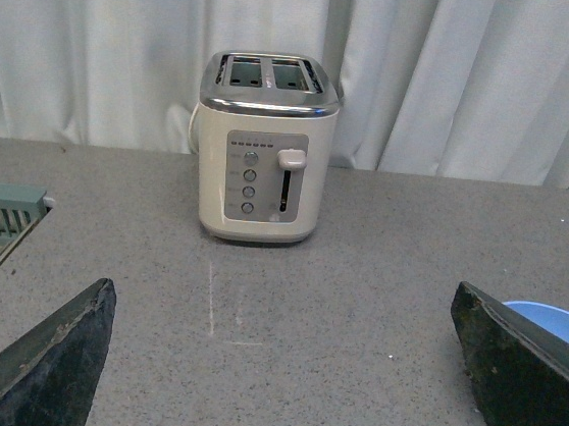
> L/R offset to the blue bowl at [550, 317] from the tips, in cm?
I'd say 27.2 cm right.
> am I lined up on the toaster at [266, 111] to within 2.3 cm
no
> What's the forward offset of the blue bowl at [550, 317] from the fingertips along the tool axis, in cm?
The blue bowl at [550, 317]: 19.5 cm.
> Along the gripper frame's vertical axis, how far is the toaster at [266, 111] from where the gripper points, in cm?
Move 4.4 cm down.
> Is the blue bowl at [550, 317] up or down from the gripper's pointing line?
Go down.
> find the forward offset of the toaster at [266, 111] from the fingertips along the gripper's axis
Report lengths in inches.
13.0 in from the fingertips.
